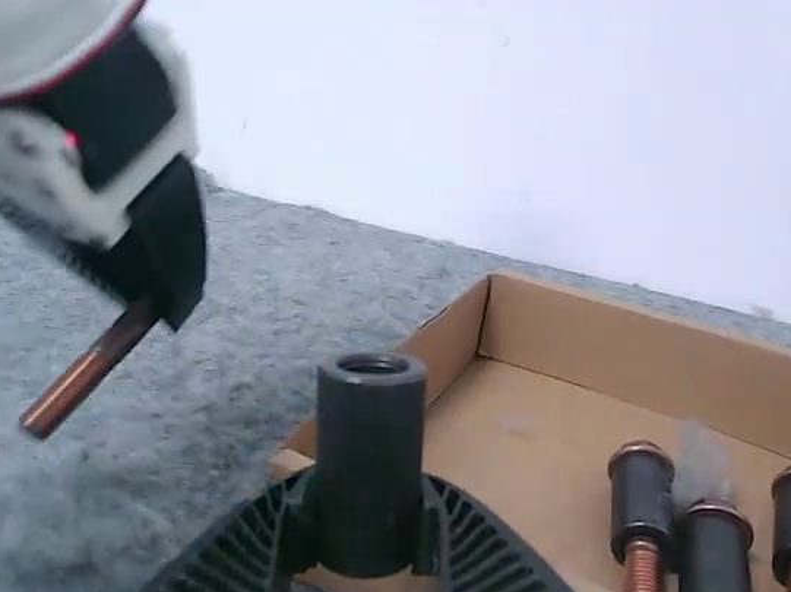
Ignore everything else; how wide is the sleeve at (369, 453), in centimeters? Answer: That'd be about 1.8 cm.
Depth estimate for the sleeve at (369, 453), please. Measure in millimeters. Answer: About 108 mm from the camera.
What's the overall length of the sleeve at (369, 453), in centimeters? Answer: Around 3.8 cm, longest side.
